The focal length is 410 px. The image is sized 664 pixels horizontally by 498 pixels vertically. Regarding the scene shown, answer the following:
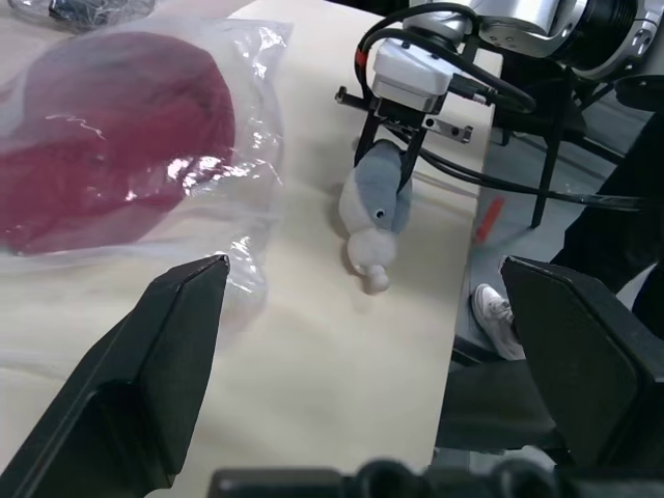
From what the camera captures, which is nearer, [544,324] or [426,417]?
[544,324]

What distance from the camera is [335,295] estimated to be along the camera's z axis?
289mm

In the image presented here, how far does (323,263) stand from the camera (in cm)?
30.5

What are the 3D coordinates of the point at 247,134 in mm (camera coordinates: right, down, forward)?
(-78, -113, 385)

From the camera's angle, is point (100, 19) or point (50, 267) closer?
point (50, 267)

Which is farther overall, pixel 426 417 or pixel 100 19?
pixel 100 19

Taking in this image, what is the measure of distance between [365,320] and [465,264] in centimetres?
10.2

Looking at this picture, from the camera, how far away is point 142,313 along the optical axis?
6.9 cm

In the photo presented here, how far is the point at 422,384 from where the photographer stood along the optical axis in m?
0.256

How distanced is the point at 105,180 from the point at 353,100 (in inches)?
7.63

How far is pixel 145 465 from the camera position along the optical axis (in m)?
0.065

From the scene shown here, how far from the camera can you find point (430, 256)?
324 mm

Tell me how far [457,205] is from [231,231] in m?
0.198

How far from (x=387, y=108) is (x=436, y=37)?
5.9 cm

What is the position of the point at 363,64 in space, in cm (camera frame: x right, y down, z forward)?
(2.4, -13.3, 28.4)

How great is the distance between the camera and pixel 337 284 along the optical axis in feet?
0.966

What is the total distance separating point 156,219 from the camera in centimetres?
29.4

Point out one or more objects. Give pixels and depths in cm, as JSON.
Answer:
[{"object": "cap", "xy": [99, 145], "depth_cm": 29.4}]
